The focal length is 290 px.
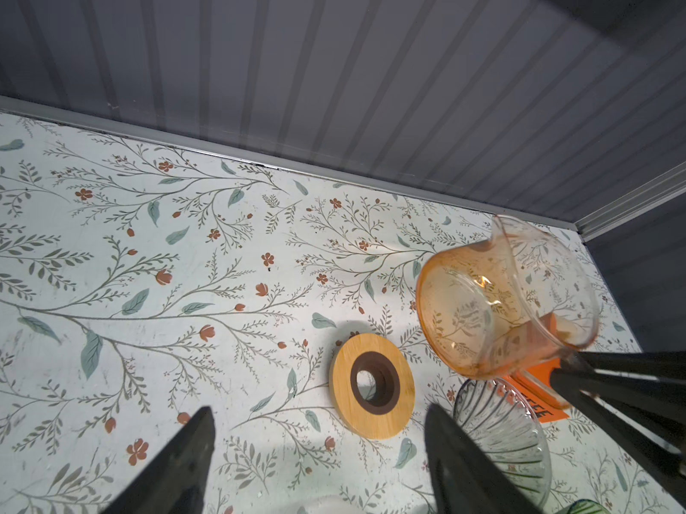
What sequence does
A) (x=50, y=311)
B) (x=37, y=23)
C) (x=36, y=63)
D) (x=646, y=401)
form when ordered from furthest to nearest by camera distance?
(x=36, y=63)
(x=37, y=23)
(x=50, y=311)
(x=646, y=401)

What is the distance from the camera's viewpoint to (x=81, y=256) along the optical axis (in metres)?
0.271

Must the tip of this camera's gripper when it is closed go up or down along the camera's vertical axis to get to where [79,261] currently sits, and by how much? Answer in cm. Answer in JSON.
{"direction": "up", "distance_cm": 4.6}

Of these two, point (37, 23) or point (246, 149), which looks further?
point (246, 149)

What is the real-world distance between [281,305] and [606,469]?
19.65 inches

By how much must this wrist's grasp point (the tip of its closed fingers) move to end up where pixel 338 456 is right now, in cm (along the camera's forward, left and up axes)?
(20.1, -0.4, -13.9)

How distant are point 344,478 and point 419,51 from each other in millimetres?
460

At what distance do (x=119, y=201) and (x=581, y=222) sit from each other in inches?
37.39

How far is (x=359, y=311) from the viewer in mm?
380

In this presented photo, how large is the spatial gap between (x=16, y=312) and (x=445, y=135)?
567 millimetres

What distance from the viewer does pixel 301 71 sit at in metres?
0.364

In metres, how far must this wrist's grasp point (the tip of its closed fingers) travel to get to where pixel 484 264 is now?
0.161

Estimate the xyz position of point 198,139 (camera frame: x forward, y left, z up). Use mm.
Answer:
(411, 215, 162)

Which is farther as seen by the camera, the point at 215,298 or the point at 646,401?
the point at 215,298

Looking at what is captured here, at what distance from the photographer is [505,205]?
0.673 metres

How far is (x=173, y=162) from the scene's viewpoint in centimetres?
36.0

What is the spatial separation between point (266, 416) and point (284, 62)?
1.242 ft

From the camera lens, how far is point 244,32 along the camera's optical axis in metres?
0.318

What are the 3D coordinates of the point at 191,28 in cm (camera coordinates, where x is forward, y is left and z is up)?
(30.6, 16.8, 23.7)

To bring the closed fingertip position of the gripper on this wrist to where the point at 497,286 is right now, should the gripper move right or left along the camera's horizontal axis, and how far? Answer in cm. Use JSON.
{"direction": "right", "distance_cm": 10.9}

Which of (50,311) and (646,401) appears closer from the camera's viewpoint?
(646,401)

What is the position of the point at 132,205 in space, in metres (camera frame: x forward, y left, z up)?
(0.315, 0.245, 0.055)

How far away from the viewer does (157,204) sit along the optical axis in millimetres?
328

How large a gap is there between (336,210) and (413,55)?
207 millimetres

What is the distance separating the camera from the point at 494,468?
71 millimetres

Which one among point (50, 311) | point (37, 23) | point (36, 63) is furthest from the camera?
point (36, 63)

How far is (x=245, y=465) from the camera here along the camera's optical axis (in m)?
0.257
